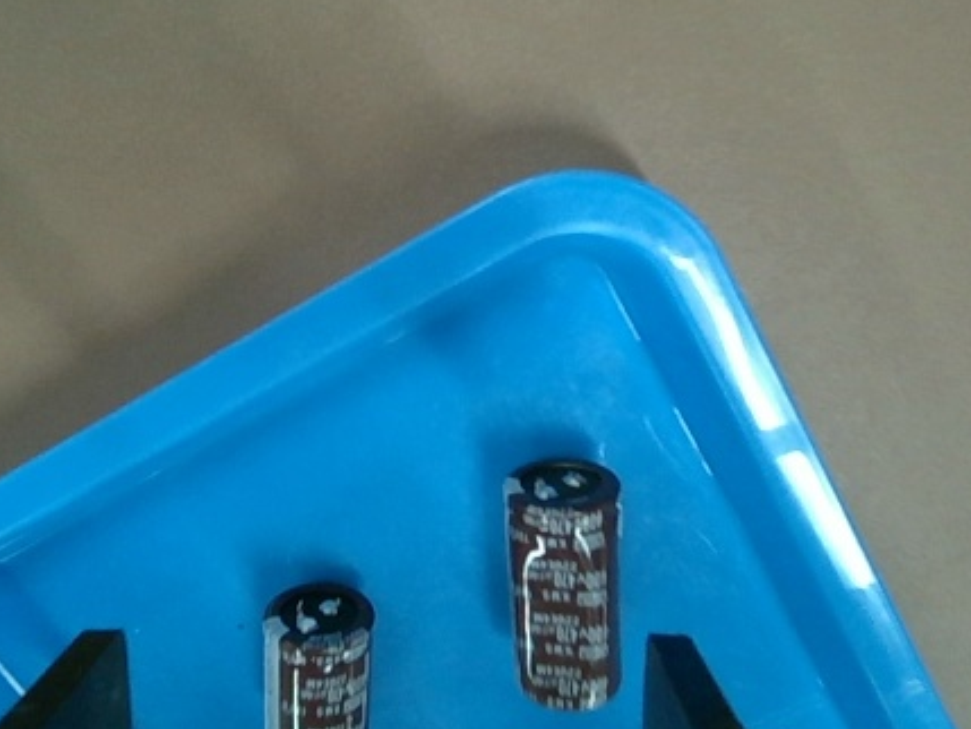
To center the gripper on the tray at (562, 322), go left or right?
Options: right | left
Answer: right
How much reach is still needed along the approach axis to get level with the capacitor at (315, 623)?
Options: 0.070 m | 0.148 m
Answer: 0.070 m
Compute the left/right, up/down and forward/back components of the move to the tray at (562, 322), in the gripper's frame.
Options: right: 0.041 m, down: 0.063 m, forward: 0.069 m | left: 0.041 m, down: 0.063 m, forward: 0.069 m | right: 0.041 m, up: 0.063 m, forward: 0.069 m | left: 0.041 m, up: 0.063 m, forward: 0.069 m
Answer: right: 0.041 m, up: 0.063 m, forward: 0.069 m
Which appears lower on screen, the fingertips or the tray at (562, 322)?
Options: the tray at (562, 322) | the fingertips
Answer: the fingertips
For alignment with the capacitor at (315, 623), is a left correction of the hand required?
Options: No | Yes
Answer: Yes
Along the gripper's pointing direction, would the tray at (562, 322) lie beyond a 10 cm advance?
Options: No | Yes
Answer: No
